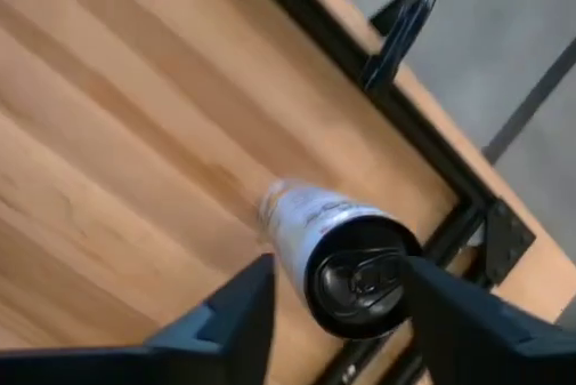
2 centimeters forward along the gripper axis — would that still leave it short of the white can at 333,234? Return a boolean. true
